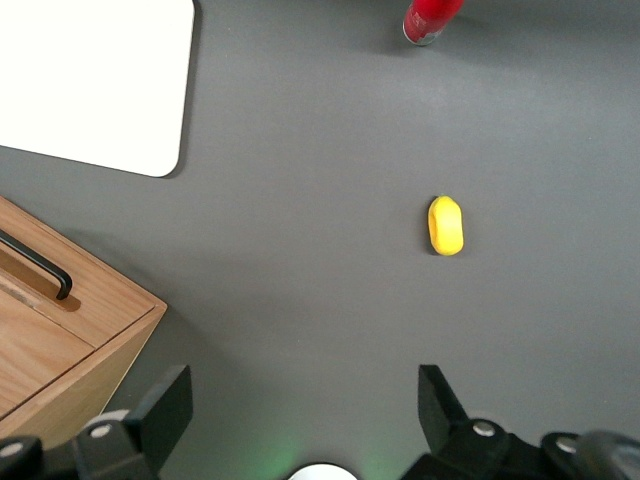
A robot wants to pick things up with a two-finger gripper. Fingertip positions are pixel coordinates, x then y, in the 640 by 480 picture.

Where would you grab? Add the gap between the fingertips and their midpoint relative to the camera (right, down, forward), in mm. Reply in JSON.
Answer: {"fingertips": [[419, 207], [467, 244]], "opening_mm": 89, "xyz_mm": [172, -21, 558]}

